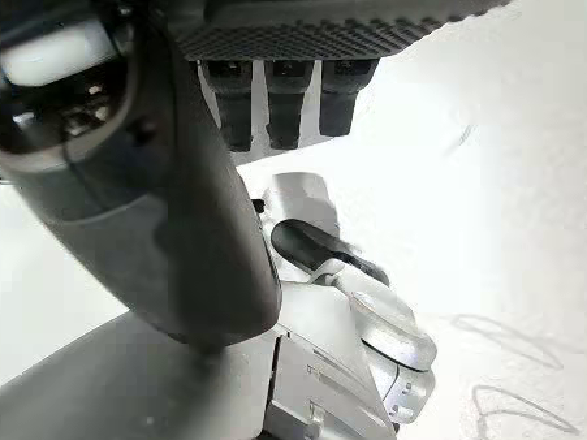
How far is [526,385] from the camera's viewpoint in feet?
2.125

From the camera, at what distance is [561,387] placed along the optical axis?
25.21 inches

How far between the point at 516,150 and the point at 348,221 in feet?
0.878

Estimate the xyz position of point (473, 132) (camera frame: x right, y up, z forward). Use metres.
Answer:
(0.273, 0.135, 0.650)

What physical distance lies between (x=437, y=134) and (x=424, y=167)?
54 mm

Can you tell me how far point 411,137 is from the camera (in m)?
0.667

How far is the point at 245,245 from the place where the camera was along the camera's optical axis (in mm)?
83

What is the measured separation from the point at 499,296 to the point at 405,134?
289 mm

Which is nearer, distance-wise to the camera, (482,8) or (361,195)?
(482,8)

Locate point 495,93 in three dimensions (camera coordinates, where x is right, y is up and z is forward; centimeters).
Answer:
(30.2, 19.2, 64.5)

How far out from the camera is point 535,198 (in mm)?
639

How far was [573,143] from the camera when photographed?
63.0 centimetres

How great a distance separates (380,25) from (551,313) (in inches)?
27.59

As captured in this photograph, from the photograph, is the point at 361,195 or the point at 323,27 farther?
the point at 361,195

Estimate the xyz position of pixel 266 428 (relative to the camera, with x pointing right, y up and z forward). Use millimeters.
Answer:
(-12, -89, 168)

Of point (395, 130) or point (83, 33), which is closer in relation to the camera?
point (83, 33)

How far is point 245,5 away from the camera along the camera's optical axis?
0.055 m

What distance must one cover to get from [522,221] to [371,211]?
0.713 feet

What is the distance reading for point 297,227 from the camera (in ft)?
2.097

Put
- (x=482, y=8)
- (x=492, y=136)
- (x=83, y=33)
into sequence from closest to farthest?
(x=83, y=33) < (x=482, y=8) < (x=492, y=136)

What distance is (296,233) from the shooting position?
63.3 cm

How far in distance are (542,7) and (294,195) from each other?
457 mm

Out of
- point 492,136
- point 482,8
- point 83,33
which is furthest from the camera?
point 492,136
